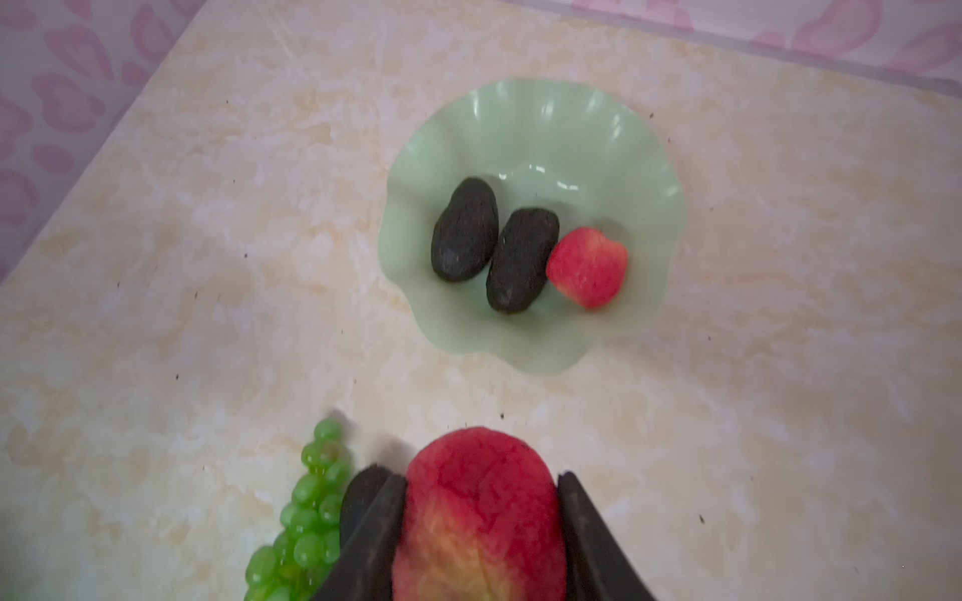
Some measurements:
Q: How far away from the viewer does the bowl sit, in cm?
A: 29.6 cm
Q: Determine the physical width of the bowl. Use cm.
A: 21.5 cm
